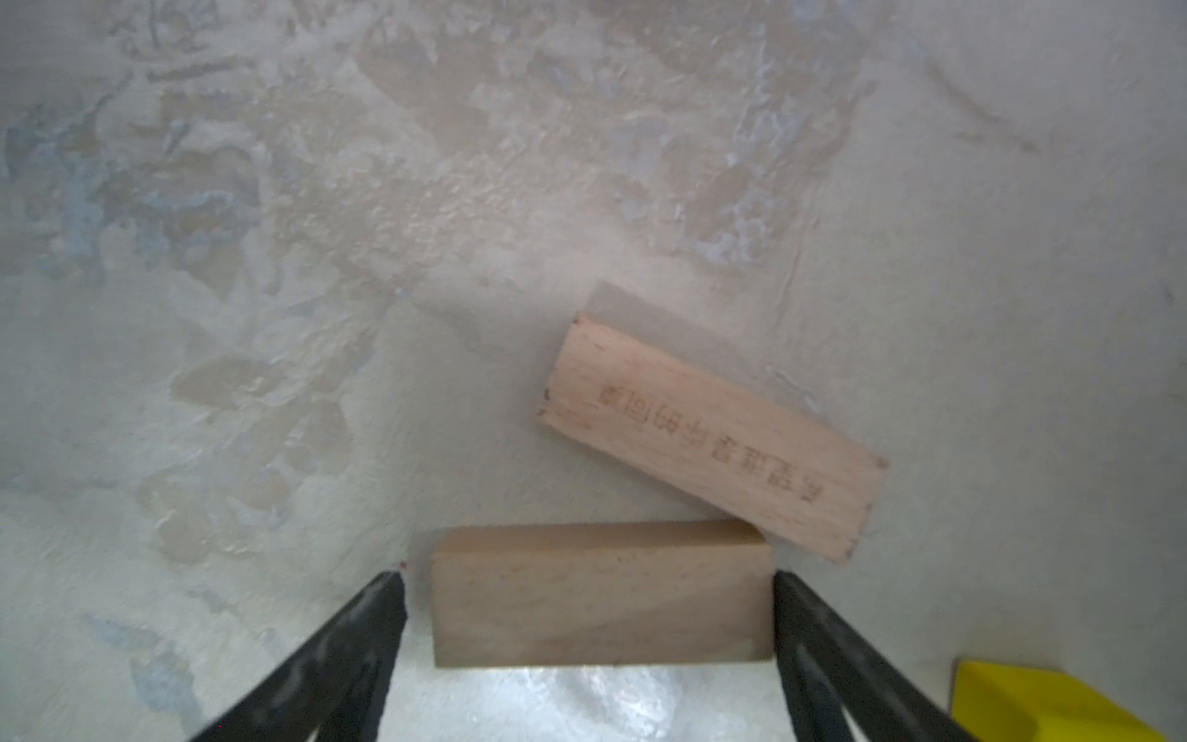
Drawing a vertical line through the plain tan block at 616,593, how many of the yellow block at 1011,704 and the plain tan block at 616,593 lie strictly to its right in the picture: one or none?
A. one
B. none
Answer: A.
For someone facing the camera, would it be right to tell them the yellow block at 1011,704 is on their right compared to the plain tan block at 616,593?
A. no
B. yes
Answer: A.
